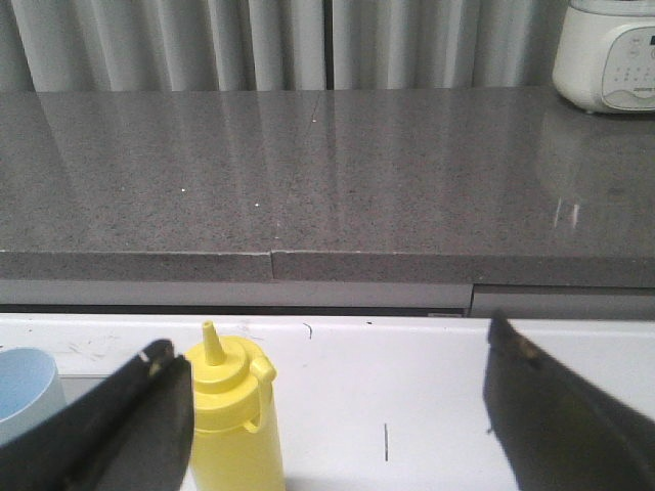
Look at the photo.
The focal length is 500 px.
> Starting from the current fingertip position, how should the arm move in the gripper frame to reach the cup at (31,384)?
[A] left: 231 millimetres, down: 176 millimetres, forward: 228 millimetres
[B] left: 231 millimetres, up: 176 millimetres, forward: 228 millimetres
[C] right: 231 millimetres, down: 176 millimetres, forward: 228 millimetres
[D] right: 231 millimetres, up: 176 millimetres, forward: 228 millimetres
[A] left: 231 millimetres, down: 176 millimetres, forward: 228 millimetres
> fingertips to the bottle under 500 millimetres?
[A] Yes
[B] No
[A] Yes
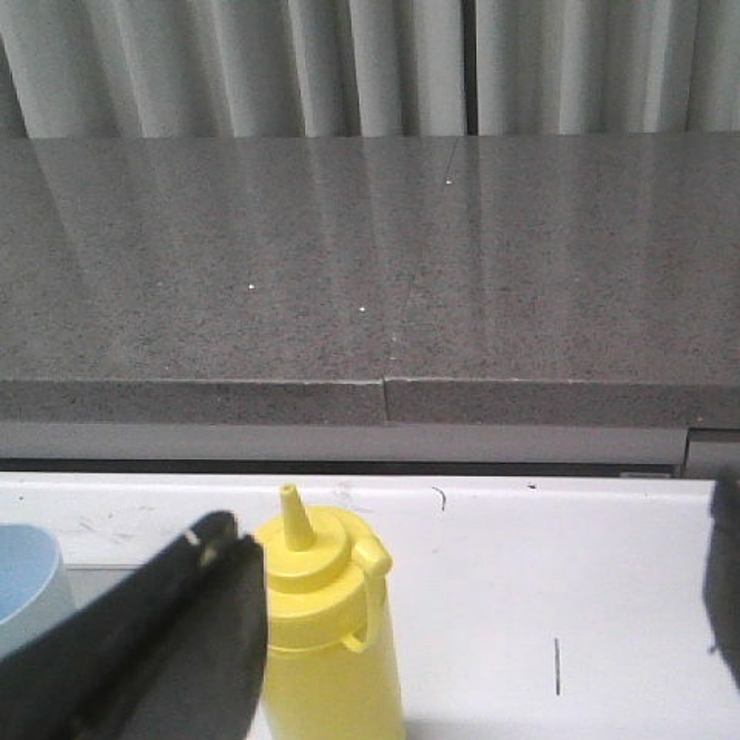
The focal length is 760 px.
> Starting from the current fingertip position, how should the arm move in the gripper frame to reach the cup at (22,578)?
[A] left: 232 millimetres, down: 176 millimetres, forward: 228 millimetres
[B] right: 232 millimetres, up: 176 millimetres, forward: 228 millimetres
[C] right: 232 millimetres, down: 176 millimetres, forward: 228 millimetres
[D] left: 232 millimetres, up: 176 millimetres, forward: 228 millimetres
[A] left: 232 millimetres, down: 176 millimetres, forward: 228 millimetres
